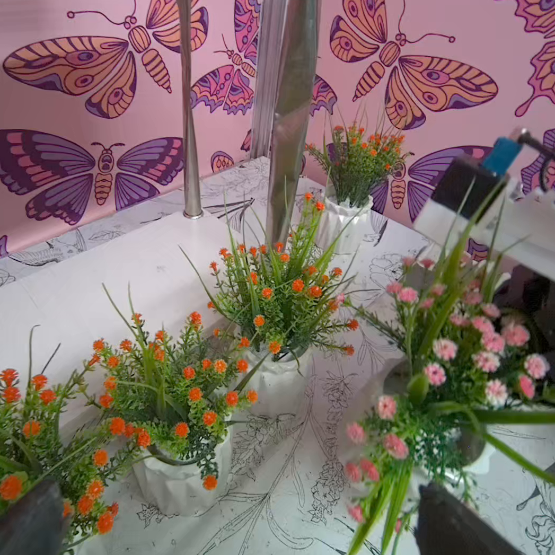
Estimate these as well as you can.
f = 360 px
left/right distance from the fingertips to the pink plant seen at (394, 443)
[centimetres] Round it. Say it as you would aloud. Right by seven centimetres.
would 3 centimetres of forward travel leave the gripper short of the pink plant seen at (394, 443) Yes.
